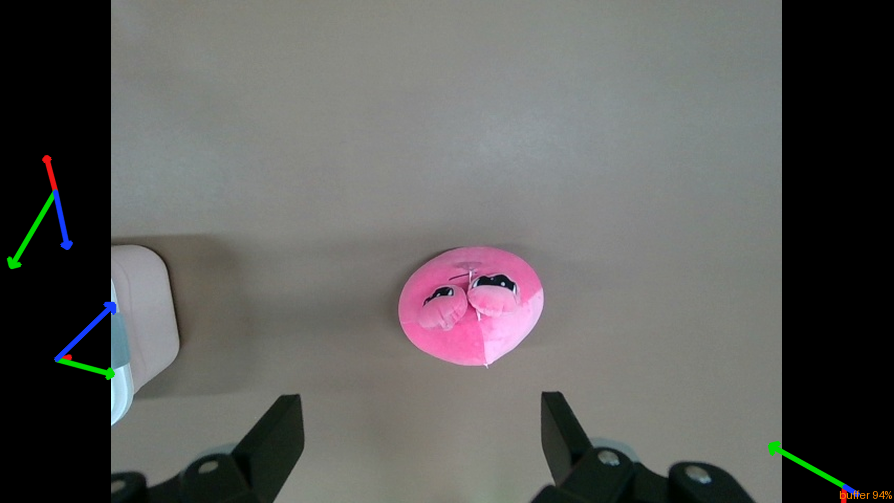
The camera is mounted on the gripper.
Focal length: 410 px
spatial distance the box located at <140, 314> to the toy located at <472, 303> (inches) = 17
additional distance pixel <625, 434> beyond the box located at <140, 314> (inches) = 5
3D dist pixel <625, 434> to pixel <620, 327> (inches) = 7
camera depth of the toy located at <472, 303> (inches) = 17
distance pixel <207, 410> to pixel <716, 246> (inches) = 33
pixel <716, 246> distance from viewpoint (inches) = 23
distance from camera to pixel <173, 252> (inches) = 24
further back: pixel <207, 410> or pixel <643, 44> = pixel <207, 410>
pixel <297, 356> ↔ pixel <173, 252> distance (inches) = 10
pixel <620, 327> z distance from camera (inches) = 24
